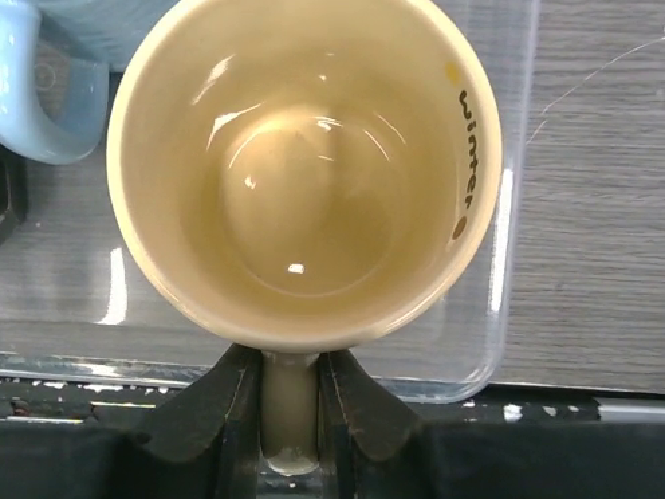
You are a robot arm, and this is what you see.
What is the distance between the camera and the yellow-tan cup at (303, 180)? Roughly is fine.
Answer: 14 cm
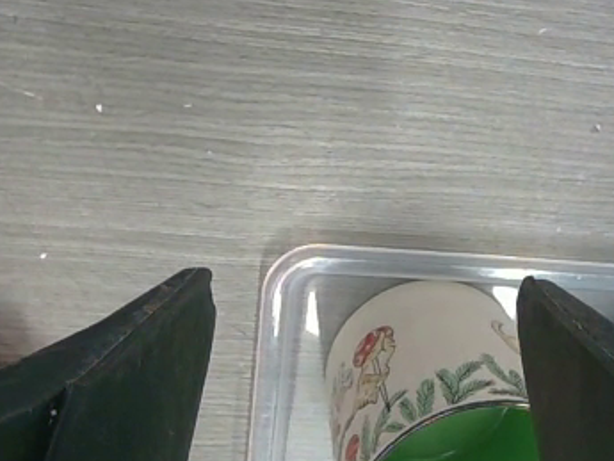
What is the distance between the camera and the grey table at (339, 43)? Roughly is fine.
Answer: 30 cm
